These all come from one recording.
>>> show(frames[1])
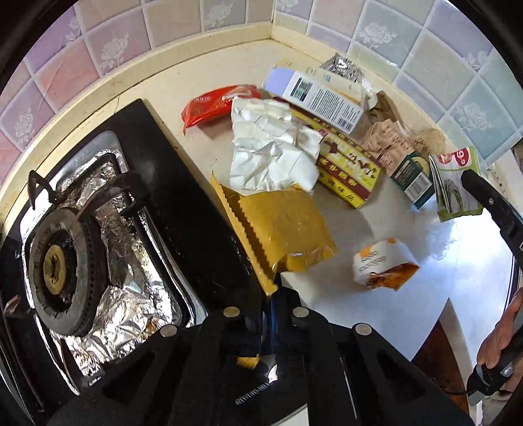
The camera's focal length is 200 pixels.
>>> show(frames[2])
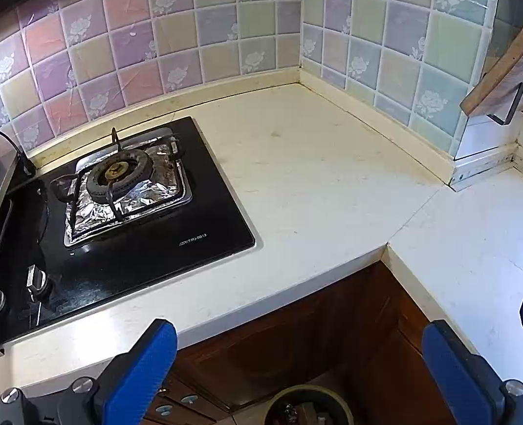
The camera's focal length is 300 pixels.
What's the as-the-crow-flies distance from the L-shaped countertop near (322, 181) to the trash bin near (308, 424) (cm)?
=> 73.1 cm
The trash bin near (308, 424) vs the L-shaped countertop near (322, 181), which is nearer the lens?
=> the L-shaped countertop
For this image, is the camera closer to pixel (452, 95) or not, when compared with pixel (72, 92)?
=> yes
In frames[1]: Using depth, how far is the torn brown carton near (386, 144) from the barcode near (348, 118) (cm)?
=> 5.3 cm
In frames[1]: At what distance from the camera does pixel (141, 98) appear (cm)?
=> 22.4 cm
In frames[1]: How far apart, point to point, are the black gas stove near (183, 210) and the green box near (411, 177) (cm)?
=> 24.1 cm
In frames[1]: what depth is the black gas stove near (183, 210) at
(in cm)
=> 16.5 cm
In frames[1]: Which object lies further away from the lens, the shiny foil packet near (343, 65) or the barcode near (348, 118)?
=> the shiny foil packet
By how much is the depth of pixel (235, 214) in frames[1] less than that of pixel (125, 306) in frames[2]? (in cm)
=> 22.9 cm
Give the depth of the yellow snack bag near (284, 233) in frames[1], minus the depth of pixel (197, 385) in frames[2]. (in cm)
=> -40.8 cm
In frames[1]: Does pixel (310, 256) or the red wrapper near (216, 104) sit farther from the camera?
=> the red wrapper near (216, 104)
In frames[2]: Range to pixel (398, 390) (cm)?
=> 46.4 cm
